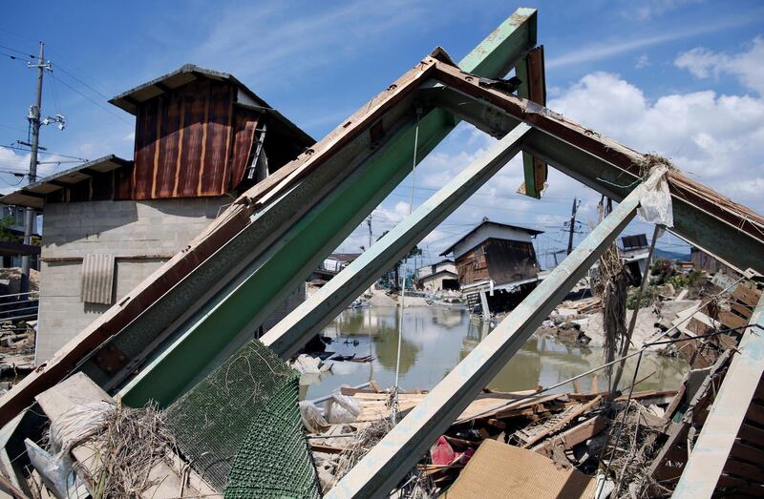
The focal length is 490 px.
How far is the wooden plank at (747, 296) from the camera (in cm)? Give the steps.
Opposite edges: (734, 288), (759, 300)
Physical span ≈ 28.7 cm
Span in the image = √((759 - 734)² + (300 - 288)²) = 28 px
Distance = focal length × physical span / span in the image = 490 × 28.7 / 28 = 502.2 cm
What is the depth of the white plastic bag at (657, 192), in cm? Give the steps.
Opposite edges: (661, 164), (666, 227)
Physical span ≈ 36.6 cm
Span in the image = √((666 - 661)² + (227 - 164)²) = 63 px
Distance = focal length × physical span / span in the image = 490 × 36.6 / 63 = 284.7 cm
